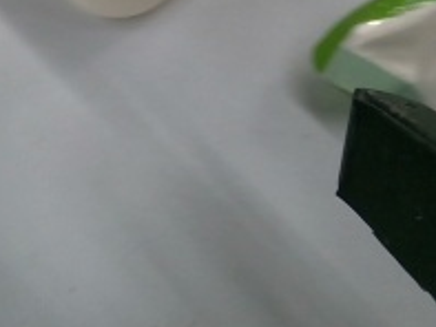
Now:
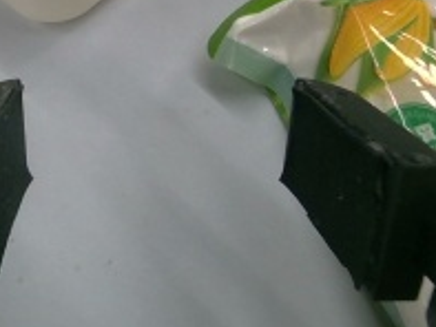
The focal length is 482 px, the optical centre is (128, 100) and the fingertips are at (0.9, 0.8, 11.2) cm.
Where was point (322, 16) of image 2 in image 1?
out of view
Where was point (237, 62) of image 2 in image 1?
[352, 80]
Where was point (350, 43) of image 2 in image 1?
out of view
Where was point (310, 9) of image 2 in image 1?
out of view
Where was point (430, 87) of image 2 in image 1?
out of view
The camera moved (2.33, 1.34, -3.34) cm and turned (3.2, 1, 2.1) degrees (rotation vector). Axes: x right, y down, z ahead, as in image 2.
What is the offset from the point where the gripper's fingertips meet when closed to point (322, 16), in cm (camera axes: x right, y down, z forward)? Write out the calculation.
In image 1: out of view, so can't triangulate
Depth ≈ 15.8 cm
Right of the camera = (x - centre x) × depth / focal length = (322 - 128) × 15.8 / 482 = 6.4 cm
Down from the camera = (y - centre y) × depth / focal length = (16 - 100) × 15.8 / 482 = -2.8 cm
Offset = (right, down, depth) - fingertips = (6.4, -2.8, 15.8) - (0.9, 0.8, 11.2) = (5.5, -3.6, 4.6) cm
If I closed now, would that point be between the fingertips? no
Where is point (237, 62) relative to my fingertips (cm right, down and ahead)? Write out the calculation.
In image 1: (352, 80)
Lens distortion: small
With the camera's turn undone = (352, 80) rotated by (-3.2, -1, -2.1) degrees = (341, 99)
Disparity in x = 341 - 237 = 104 px
Pixels from centre = 341 - 128 = 213 px
Depth = (focal length × move right - pixels from centre × move ahead) / disparity = (482 × 2.33 - 213 × (-3.34)) / 104 = (1123.06 - (-711.42)) / 104 = 1834.48 / 104 = 17.6 cm
Right of the camera = (x - centre x) × depth / focal length = (237 - 128) × 17.6 / 482 = 4.0 cm
Down from the camera = (y - centre y) × depth / focal length = (62 - 100) × 17.6 / 482 = -1.4 cm
Offset = (right, down, depth) - fingertips = (4.0, -1.4, 17.6) - (0.9, 0.8, 11.2) = (3.1, -2.2, 6.4) cm
If I closed now, would that point be between the fingertips? no
